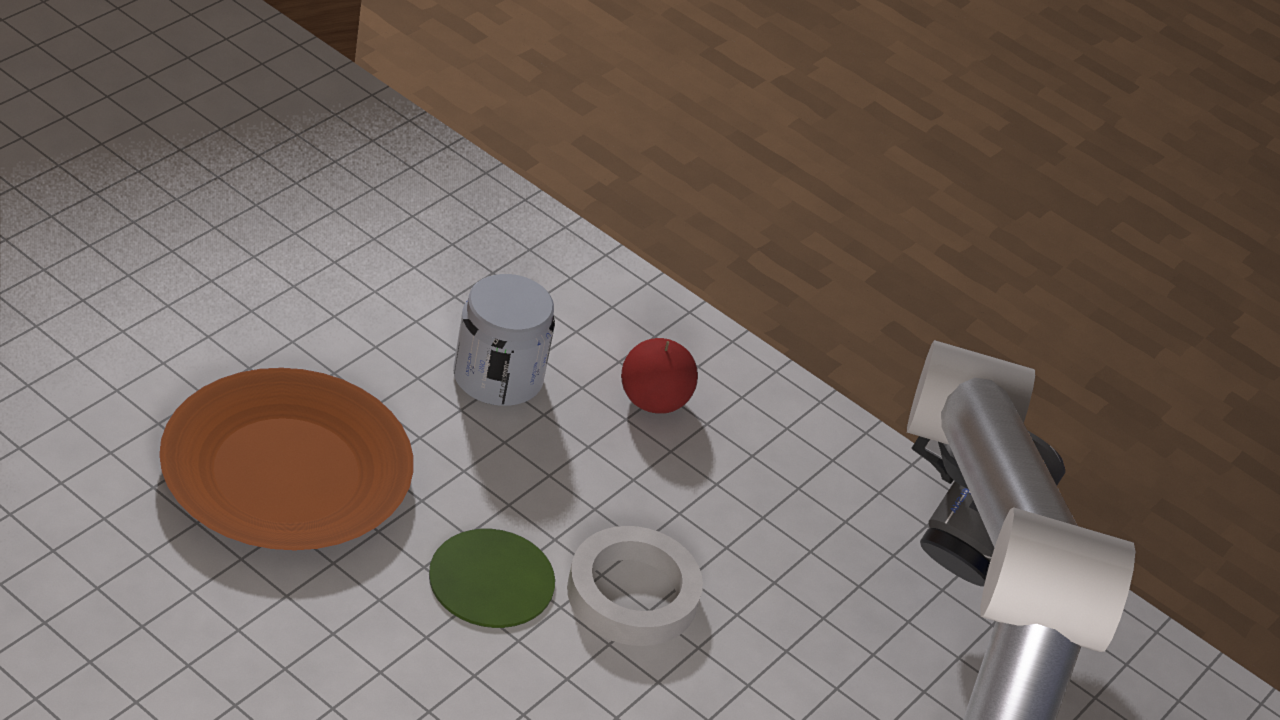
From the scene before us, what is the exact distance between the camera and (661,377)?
2054 millimetres

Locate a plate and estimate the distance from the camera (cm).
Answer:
(286, 458), 197.5 cm

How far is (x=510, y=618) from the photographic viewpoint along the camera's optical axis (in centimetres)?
188.9

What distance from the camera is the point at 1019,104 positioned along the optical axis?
3.807 m

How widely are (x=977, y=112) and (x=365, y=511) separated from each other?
2.062m

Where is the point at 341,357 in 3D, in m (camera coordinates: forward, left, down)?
(2.081, 0.267, -0.002)

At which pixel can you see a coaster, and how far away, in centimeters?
[492,578], 191.7 centimeters

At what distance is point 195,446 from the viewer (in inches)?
77.06

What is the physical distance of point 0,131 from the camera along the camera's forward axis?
2224 mm

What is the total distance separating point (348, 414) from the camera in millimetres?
2014

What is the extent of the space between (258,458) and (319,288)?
0.754ft

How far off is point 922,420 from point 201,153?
0.875 meters

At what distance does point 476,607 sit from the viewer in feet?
6.205

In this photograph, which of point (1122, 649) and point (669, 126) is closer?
point (1122, 649)

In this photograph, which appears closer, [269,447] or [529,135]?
[269,447]

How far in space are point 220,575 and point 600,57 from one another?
1960mm

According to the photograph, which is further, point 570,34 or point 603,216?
point 570,34

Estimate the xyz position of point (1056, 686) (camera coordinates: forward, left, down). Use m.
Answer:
(1.437, -0.258, 0.202)

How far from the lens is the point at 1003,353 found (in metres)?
3.346
